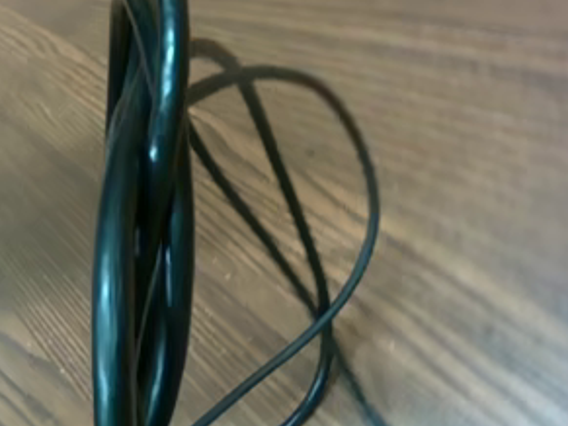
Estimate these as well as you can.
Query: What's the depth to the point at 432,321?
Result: That's 268mm.
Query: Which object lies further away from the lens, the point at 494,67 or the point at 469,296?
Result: The point at 494,67 is farther.
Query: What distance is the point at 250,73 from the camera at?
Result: Close to 379mm.
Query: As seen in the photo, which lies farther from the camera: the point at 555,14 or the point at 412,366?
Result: The point at 555,14 lies farther out.
